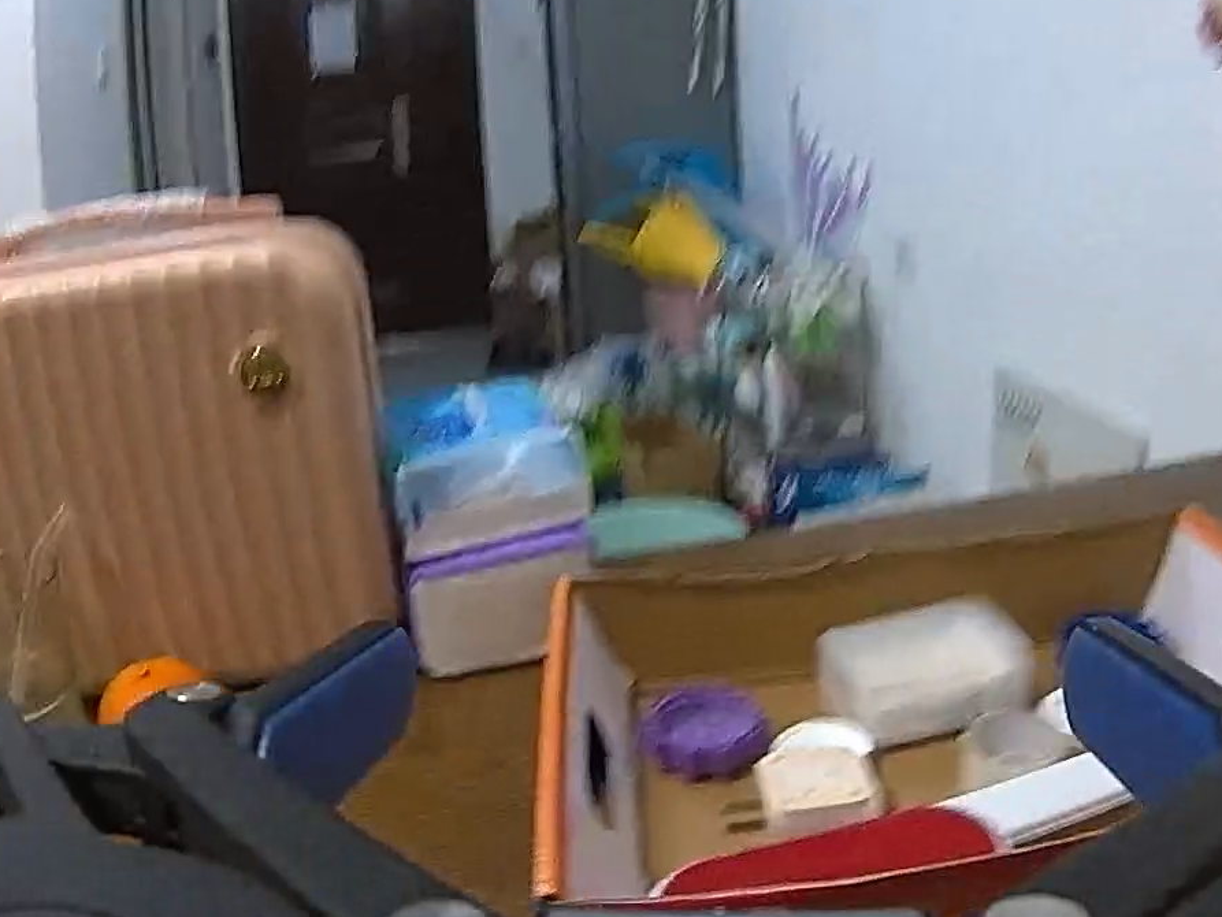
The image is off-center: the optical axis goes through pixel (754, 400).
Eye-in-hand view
Where in 3D space is the white plug adapter, relative to the camera? Use the camera axes x right, y forward, z up and give the answer in mm.
(28, 372, -157)
position of the purple lid wrt camera, x right, y forward, z up, units mm?
(-18, 438, -155)
